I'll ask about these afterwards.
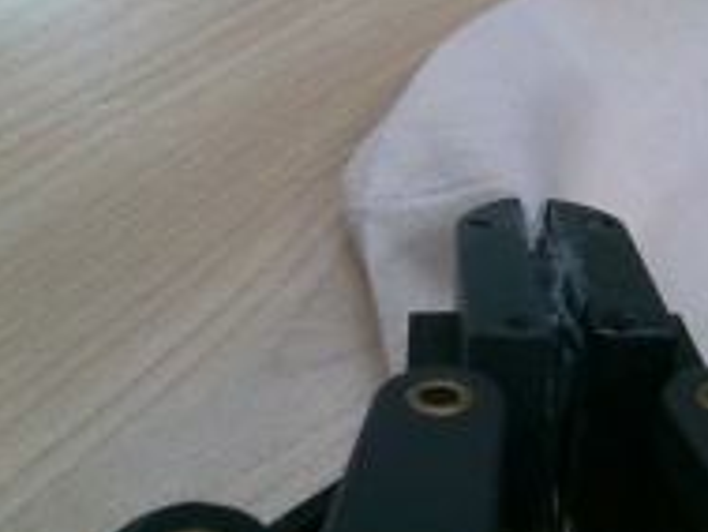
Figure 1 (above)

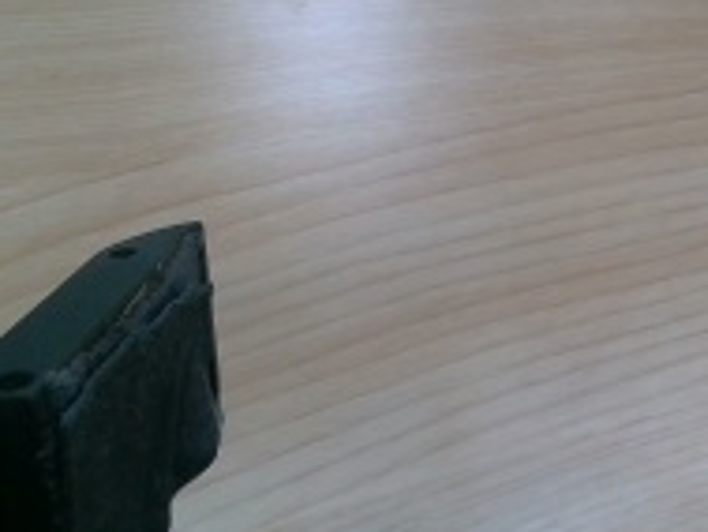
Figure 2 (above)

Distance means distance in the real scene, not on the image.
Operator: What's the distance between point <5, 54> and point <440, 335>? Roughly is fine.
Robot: 5 inches
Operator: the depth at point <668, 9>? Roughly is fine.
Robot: 9 inches
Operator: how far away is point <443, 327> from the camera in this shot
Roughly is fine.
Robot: 6 inches
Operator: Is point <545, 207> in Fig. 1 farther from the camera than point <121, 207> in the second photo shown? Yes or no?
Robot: no
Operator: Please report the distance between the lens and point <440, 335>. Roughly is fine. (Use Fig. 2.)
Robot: 6 inches
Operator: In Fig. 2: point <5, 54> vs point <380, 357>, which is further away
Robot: point <5, 54>
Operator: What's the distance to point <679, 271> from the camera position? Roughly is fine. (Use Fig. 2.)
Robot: 7 inches
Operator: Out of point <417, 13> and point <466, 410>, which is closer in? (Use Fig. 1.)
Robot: point <466, 410>
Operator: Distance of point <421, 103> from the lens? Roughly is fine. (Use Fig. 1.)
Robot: 5 inches
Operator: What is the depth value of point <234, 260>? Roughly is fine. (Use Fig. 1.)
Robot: 5 inches
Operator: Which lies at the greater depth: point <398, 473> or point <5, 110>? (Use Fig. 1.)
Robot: point <5, 110>
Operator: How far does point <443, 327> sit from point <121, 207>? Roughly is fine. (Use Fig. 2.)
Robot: 3 inches
